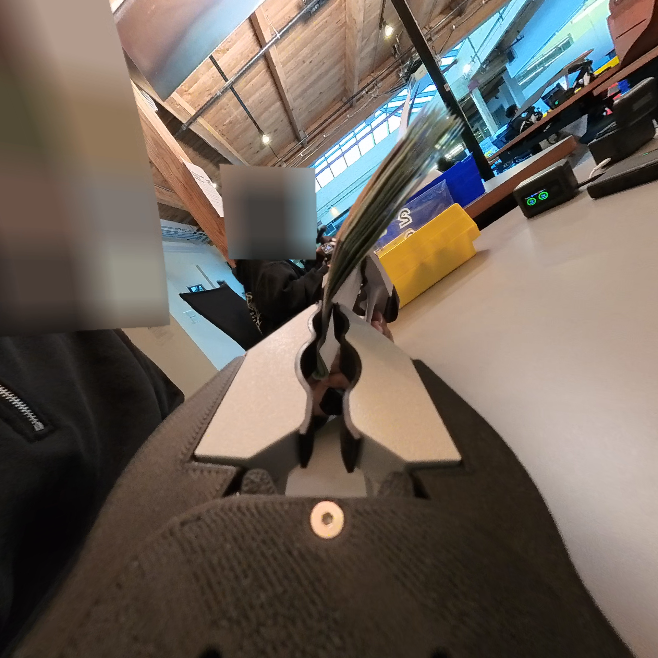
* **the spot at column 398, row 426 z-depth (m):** 0.07
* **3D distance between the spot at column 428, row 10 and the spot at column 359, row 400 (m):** 7.18
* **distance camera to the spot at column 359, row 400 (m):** 0.08
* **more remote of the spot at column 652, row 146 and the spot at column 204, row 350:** spot at column 204, row 350
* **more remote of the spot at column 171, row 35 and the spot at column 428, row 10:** spot at column 428, row 10
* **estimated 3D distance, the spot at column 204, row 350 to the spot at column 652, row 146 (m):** 4.34
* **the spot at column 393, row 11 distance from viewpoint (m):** 4.34
